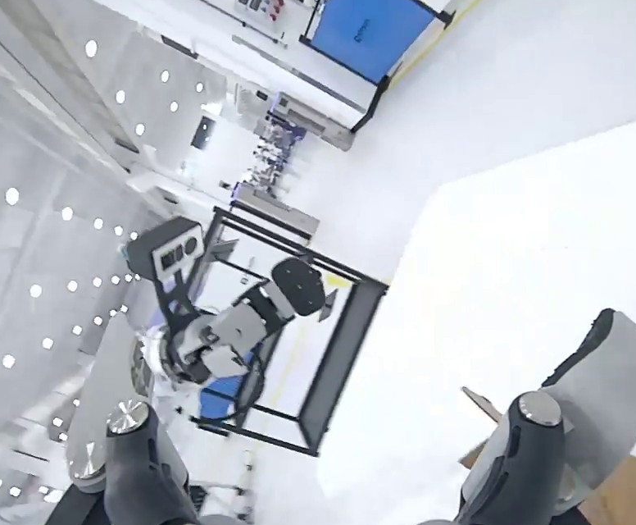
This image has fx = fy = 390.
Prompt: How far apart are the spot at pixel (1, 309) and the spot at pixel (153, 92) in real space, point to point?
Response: 287 centimeters.

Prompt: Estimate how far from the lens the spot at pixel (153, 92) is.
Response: 486 centimeters.

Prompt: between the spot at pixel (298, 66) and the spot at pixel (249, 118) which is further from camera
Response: The spot at pixel (249, 118).

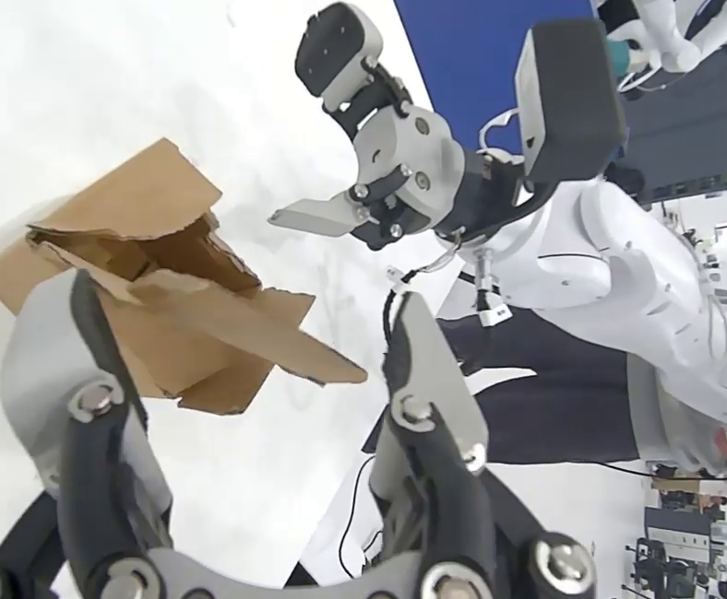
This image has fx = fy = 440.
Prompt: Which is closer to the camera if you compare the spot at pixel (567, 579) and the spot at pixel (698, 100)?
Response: The spot at pixel (567, 579).

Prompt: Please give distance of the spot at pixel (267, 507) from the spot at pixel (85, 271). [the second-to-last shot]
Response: 379 centimeters.

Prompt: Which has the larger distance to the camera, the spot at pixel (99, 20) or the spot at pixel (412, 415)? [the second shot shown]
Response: The spot at pixel (99, 20).

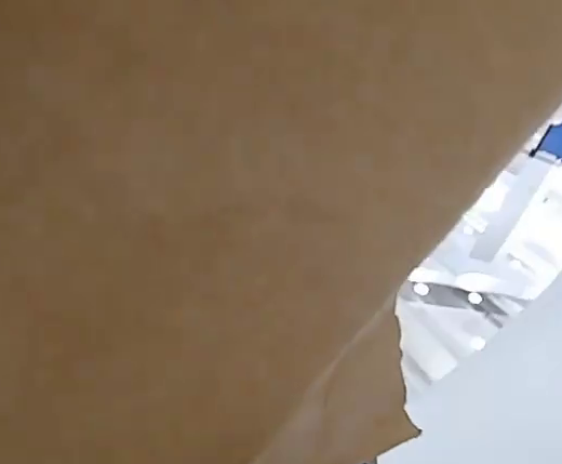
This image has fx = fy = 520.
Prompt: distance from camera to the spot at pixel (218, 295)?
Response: 6 centimeters.

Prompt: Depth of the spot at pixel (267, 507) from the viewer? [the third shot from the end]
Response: 257 centimeters.

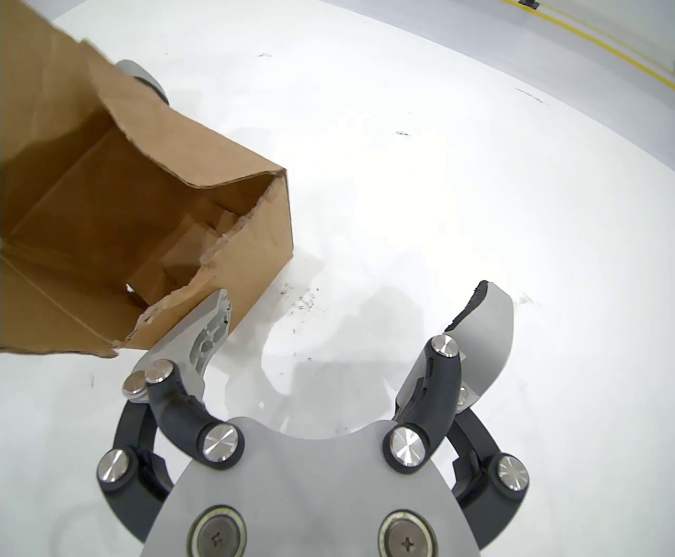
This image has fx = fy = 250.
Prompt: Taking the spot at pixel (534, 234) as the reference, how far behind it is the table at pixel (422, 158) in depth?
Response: 3 centimeters.

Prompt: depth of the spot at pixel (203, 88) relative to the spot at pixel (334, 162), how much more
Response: 4 centimeters.

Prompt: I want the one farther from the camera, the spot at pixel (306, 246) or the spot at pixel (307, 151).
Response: The spot at pixel (307, 151).

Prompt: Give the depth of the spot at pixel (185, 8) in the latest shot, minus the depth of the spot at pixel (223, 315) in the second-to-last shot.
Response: 24 centimeters.

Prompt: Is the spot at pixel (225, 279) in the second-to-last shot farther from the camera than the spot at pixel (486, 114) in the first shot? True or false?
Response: False.

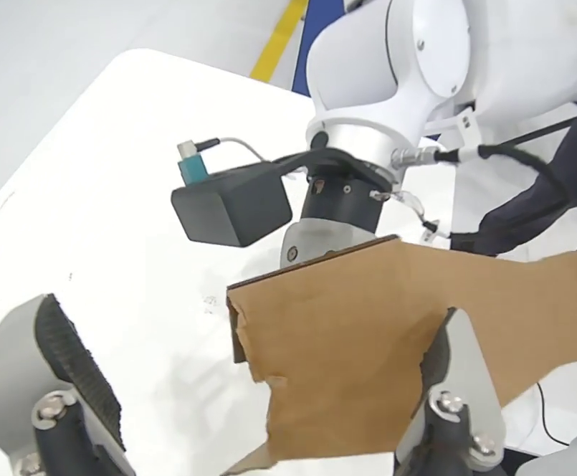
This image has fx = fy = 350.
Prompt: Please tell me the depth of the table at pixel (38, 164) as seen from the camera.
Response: 46 centimeters.

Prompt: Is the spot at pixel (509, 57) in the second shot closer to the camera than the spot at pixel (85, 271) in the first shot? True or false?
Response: True.

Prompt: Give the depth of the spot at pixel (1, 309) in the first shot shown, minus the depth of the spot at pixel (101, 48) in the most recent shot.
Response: 217 centimeters.

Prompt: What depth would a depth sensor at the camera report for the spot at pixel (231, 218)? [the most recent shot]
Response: 15 centimeters.

